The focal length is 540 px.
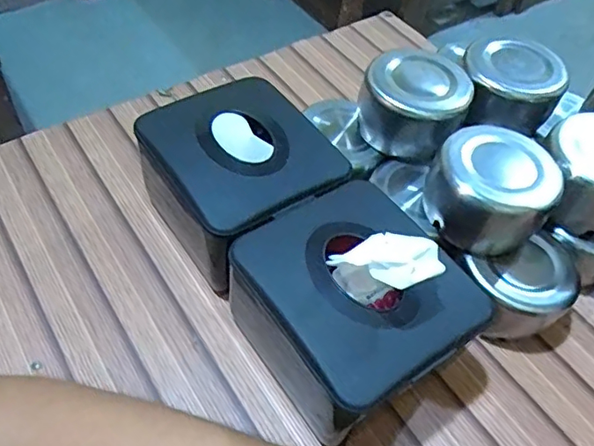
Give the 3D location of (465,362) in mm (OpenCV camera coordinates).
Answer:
(117, 98, 385)

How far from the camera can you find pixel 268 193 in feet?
1.17

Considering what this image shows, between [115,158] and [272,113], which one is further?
[115,158]

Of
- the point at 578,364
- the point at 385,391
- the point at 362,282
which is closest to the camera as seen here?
the point at 385,391

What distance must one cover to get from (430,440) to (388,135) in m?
0.22

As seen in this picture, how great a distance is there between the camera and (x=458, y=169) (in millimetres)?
375

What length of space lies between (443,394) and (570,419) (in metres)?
0.09

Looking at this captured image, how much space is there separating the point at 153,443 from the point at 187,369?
0.09 metres

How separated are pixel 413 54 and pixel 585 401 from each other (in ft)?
0.92

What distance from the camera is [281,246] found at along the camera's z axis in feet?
1.08

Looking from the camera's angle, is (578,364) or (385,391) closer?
(385,391)

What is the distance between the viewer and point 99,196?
45.0cm

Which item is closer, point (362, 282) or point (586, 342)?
point (362, 282)

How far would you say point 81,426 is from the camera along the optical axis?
0.882ft

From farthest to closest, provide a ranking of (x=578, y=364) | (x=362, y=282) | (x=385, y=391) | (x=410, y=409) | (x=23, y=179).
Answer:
1. (x=23, y=179)
2. (x=578, y=364)
3. (x=410, y=409)
4. (x=362, y=282)
5. (x=385, y=391)

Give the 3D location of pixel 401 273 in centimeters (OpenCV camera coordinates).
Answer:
(5.3, 2.5, 27.7)

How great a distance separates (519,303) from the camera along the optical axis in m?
0.37

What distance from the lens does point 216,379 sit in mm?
362

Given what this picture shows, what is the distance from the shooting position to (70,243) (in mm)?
410

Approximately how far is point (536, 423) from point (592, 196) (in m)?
0.16

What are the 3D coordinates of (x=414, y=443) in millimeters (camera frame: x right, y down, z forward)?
(75, 142, 351)

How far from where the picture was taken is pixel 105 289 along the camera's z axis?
389mm

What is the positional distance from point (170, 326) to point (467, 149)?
24.0cm
